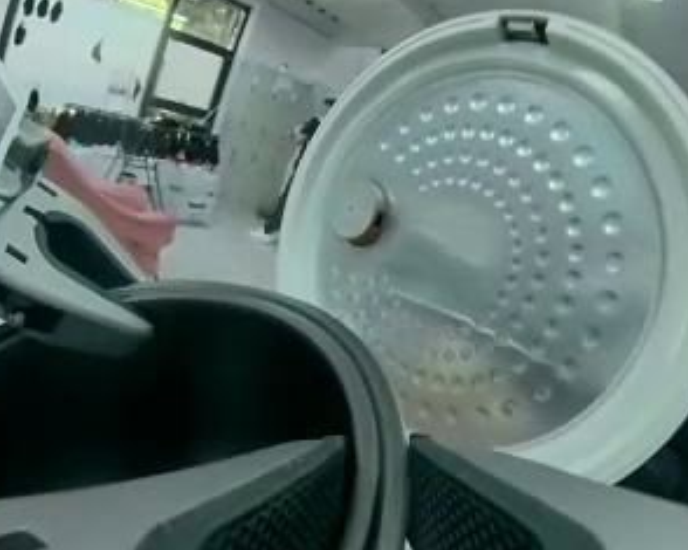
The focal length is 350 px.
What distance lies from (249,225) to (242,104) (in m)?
1.506

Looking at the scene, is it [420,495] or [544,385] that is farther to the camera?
[544,385]

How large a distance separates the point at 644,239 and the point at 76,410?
0.291 meters

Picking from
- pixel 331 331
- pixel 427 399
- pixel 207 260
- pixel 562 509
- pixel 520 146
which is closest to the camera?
pixel 562 509

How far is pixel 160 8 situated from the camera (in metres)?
3.279

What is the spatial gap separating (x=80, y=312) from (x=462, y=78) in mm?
237

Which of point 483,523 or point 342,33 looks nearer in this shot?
point 483,523

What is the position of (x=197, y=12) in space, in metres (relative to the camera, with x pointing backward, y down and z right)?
(-3.539, -3.115, -1.830)

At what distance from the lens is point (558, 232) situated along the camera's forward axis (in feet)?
0.465

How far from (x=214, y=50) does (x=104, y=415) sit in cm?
495.0

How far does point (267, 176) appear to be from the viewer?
4508 mm

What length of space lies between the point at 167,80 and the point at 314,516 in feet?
16.065

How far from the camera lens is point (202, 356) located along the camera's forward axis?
0.170 meters

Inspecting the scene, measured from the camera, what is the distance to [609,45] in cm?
11.0

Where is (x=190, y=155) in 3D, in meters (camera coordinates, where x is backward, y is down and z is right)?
(-3.115, -1.104, -1.451)

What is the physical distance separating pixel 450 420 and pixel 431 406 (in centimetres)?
1.3

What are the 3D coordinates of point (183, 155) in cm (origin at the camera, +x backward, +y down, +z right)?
(-307.1, -109.1, -150.1)

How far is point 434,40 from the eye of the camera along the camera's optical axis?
17.7cm

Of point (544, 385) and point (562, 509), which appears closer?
point (562, 509)

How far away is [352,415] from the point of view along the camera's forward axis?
11.1cm

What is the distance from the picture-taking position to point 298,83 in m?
4.160

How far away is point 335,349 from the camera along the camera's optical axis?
0.127m

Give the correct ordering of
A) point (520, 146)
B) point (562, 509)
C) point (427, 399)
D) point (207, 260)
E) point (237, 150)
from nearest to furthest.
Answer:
point (562, 509) → point (520, 146) → point (427, 399) → point (207, 260) → point (237, 150)
